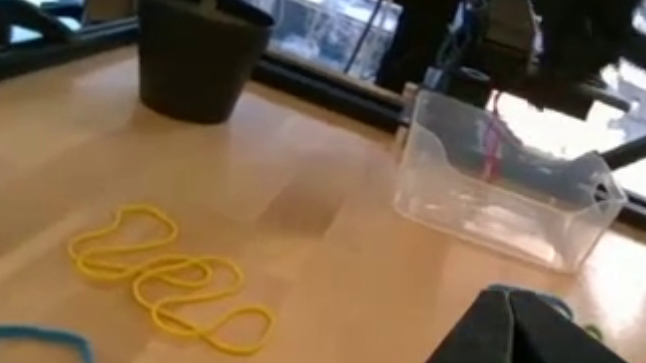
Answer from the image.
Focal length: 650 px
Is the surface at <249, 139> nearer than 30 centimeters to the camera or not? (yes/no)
No
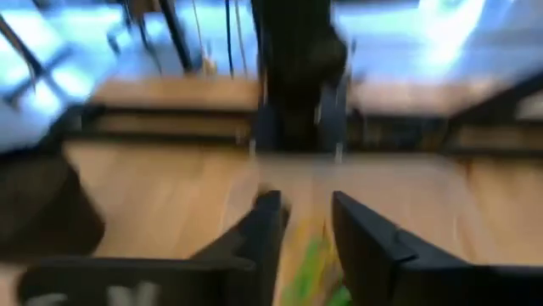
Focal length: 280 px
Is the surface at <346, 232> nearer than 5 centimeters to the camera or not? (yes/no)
No
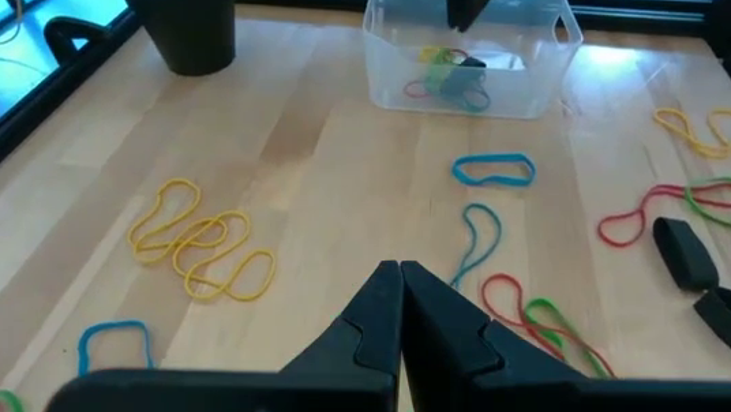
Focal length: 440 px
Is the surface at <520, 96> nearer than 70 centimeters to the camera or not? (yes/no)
Yes
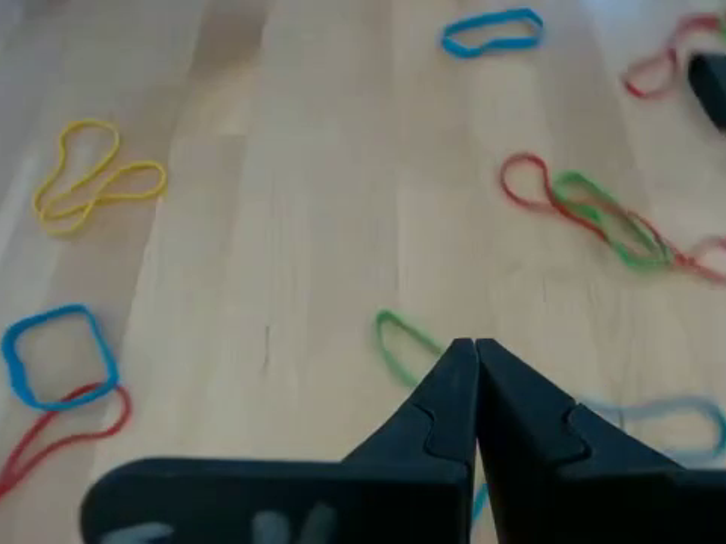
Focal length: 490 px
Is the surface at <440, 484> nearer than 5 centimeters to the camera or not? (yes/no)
Yes
